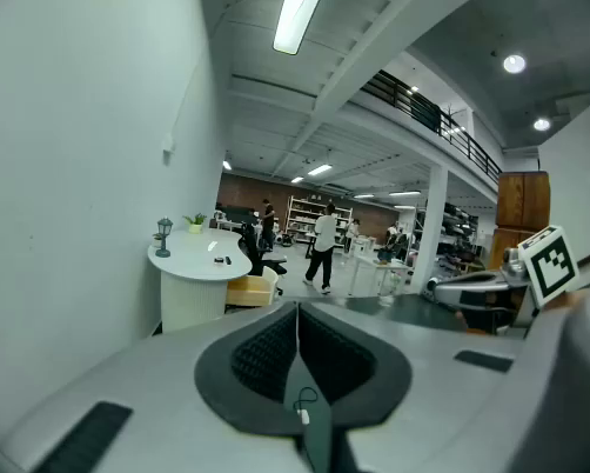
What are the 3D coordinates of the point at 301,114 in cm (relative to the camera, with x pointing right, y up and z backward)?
(10.1, 190.1, -239.9)

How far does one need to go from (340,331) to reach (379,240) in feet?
19.915

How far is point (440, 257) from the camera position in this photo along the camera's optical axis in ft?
9.736

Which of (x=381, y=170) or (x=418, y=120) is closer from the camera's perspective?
(x=418, y=120)

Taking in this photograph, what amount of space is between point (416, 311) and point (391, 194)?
11.998 ft

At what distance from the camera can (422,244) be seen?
2878 mm

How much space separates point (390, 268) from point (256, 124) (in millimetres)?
3532

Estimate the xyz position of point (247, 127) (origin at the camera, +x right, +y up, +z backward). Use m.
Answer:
(-0.960, 2.150, -3.080)

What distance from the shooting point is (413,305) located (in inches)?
97.33

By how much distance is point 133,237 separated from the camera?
28.18 inches

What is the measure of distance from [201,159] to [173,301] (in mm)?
1388

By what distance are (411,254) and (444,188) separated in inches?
60.37

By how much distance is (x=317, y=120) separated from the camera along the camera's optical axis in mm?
2087

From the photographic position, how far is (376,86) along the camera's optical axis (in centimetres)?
211.7

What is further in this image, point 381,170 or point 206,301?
point 381,170

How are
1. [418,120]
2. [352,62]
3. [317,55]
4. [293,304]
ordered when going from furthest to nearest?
[418,120] > [317,55] > [352,62] > [293,304]

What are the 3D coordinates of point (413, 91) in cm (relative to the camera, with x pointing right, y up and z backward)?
(221.6, 263.2, -227.7)

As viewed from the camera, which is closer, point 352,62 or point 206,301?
point 206,301

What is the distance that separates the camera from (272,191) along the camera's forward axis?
528.5 cm

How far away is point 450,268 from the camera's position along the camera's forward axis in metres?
2.984

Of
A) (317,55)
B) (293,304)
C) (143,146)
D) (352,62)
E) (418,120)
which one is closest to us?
(293,304)

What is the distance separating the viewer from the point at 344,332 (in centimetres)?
7.6

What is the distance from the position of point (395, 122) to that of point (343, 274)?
3.439m
